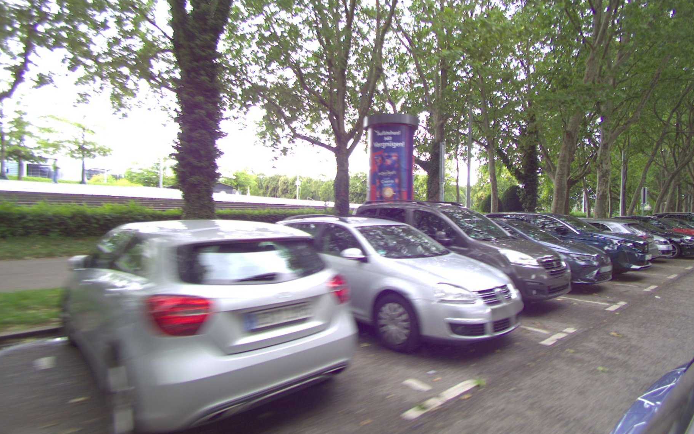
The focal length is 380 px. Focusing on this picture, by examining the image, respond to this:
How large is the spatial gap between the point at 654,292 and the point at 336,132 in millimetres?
12973

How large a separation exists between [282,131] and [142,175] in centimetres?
6371

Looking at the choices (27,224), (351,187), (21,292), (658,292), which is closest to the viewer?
(21,292)

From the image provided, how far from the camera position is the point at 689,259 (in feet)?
42.1

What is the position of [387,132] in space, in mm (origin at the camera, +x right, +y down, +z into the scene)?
(1120, -2255, 10495)

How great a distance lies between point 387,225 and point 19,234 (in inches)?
464

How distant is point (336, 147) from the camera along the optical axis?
17.8 meters

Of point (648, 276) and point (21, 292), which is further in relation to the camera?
point (648, 276)

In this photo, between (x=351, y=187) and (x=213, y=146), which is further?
(x=351, y=187)

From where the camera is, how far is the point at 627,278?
355 inches

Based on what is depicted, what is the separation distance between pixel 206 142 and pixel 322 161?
4.78 m

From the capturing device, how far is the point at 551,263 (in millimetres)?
5886

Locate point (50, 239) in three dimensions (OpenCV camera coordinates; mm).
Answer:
(-9118, 660, 11653)

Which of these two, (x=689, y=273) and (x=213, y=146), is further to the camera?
(x=213, y=146)

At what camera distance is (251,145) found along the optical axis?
24060 mm

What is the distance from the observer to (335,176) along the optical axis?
717 inches

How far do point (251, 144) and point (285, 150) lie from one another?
7449mm

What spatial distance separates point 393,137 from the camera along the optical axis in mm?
10471

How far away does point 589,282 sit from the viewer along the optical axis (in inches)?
285

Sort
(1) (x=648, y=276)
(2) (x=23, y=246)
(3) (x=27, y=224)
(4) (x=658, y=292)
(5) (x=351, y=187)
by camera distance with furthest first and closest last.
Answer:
(5) (x=351, y=187), (3) (x=27, y=224), (2) (x=23, y=246), (1) (x=648, y=276), (4) (x=658, y=292)

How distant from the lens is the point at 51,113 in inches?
1163

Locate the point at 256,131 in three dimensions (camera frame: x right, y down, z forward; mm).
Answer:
(-5694, -5162, 23807)

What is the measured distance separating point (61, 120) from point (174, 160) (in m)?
24.7
